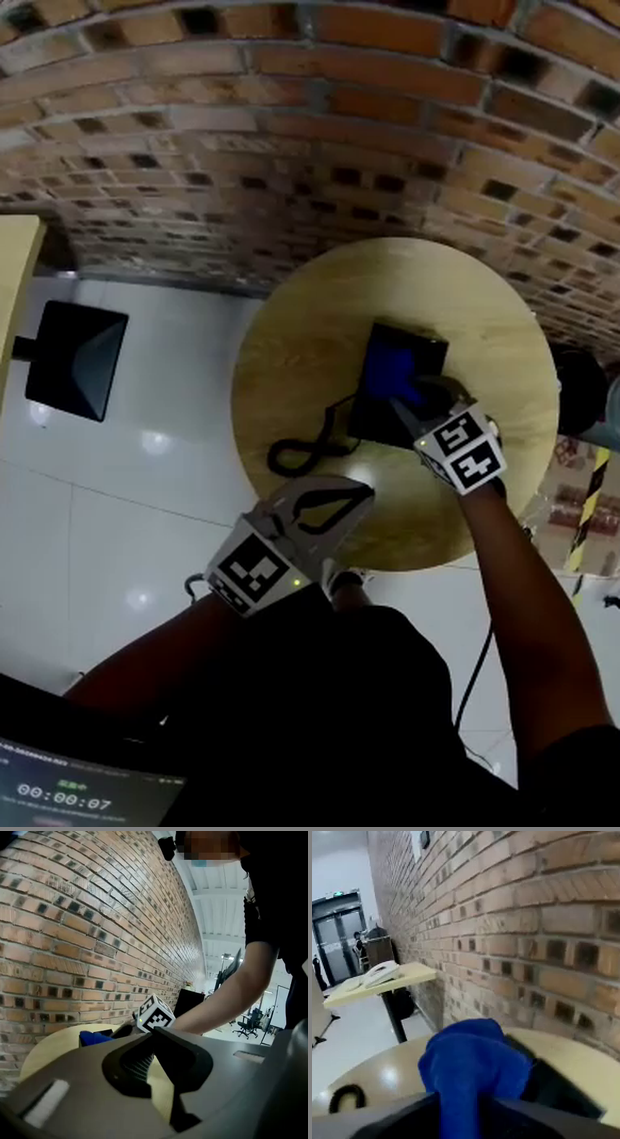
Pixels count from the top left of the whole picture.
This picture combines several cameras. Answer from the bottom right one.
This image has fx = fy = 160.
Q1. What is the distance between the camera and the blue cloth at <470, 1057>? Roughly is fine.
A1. 10 cm

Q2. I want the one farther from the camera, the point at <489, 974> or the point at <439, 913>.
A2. the point at <439, 913>

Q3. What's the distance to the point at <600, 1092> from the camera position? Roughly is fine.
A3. 16 cm

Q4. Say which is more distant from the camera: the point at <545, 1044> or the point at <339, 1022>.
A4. the point at <339, 1022>

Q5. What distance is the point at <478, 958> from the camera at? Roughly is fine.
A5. 58 cm

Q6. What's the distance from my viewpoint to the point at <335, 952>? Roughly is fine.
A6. 430 cm

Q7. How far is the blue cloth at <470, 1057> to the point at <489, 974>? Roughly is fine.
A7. 46 cm

